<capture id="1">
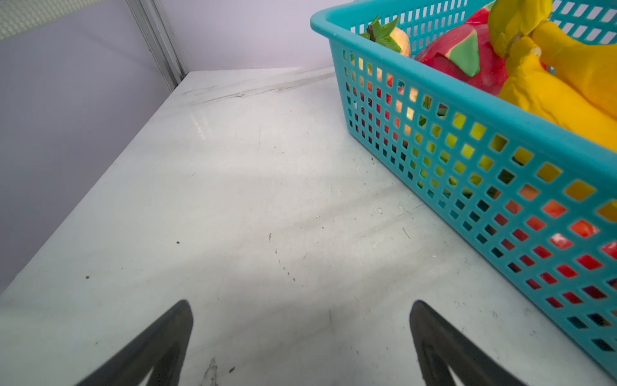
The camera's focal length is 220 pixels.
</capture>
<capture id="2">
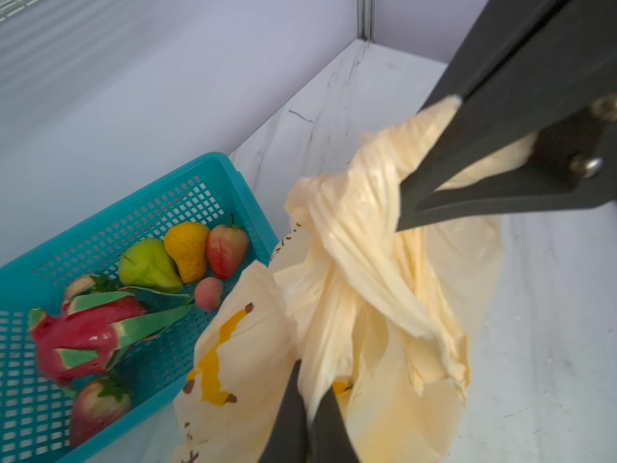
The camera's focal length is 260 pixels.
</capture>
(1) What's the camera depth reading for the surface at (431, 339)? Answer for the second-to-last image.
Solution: 8.0 cm.
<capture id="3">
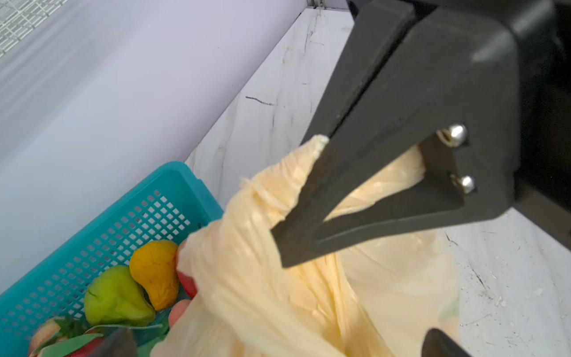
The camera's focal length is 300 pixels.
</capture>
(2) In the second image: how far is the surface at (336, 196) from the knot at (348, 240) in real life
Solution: 1.1 cm.
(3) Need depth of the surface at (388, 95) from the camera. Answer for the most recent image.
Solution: 7.4 cm.
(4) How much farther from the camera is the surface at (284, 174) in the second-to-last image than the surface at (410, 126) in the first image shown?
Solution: 32.0 cm.
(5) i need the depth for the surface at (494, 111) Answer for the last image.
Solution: 7.0 cm.
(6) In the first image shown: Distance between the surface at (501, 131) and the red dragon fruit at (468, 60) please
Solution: 12.7 cm.
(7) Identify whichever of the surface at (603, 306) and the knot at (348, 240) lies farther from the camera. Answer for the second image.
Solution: The surface at (603, 306).
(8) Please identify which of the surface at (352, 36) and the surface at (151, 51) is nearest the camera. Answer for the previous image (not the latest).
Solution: The surface at (151, 51).
